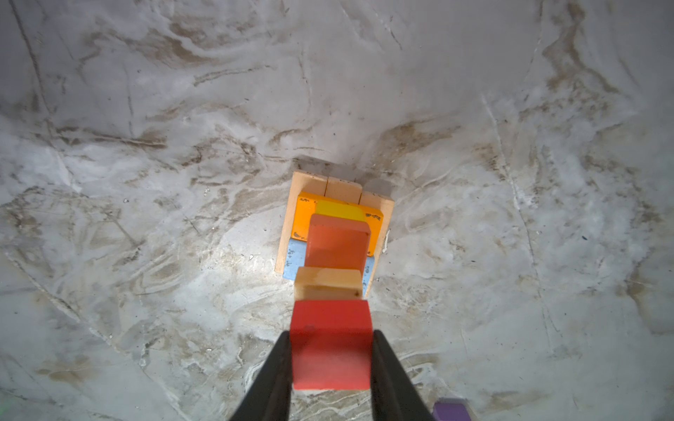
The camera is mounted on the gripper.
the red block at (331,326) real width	3 cm
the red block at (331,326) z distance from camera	9 cm
